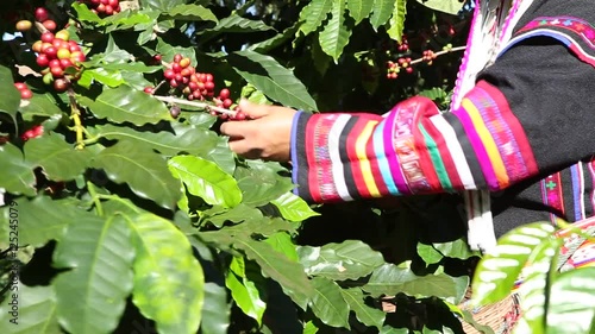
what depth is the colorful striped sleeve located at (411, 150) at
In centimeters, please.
Looks like 160.3 centimeters.
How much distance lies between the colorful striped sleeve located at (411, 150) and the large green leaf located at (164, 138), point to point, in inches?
Roughly 13.9 inches.
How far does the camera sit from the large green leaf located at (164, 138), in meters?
1.449 meters.
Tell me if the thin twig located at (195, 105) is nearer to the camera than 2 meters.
Yes.
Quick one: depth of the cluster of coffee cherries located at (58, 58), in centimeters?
It's roughly 148.9 centimeters from the lens.
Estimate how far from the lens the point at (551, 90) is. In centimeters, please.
159.0 centimeters, roughly.
